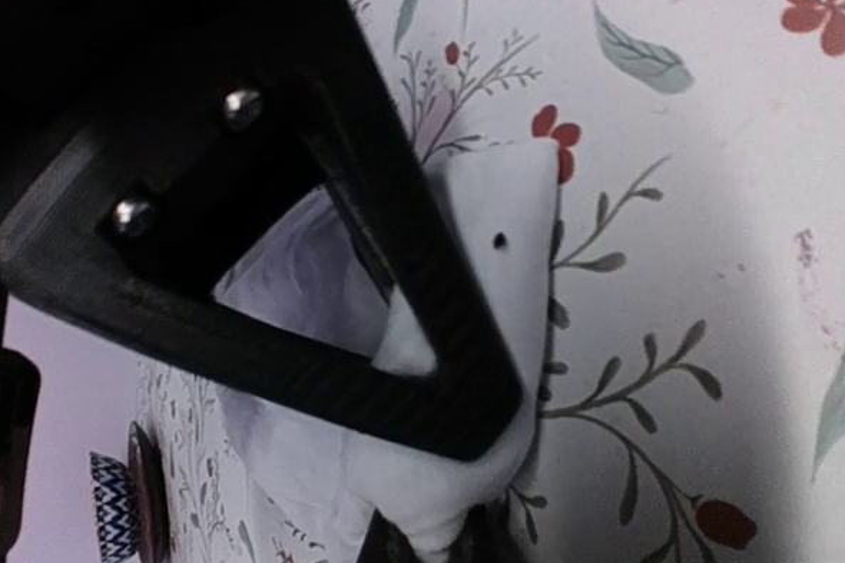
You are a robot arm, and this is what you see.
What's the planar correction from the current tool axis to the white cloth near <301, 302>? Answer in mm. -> left: 37 millimeters and up: 21 millimeters
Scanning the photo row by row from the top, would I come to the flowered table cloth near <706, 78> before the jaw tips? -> yes
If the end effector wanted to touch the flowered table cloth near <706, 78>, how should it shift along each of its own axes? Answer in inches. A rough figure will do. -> right: 2 inches, up: 3 inches and forward: 1 inch
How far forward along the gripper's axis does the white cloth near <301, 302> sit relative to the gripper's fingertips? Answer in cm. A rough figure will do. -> 6 centimeters
